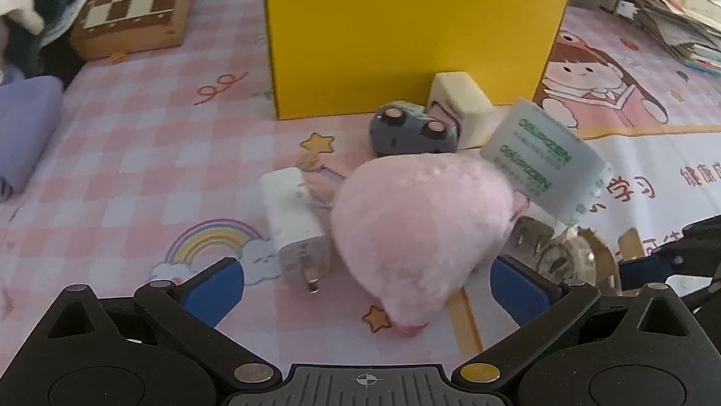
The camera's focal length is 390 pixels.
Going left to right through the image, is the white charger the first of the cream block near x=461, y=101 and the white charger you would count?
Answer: yes
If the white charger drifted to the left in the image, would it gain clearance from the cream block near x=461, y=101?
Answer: yes
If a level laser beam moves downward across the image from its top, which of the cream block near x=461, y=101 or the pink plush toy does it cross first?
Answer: the cream block
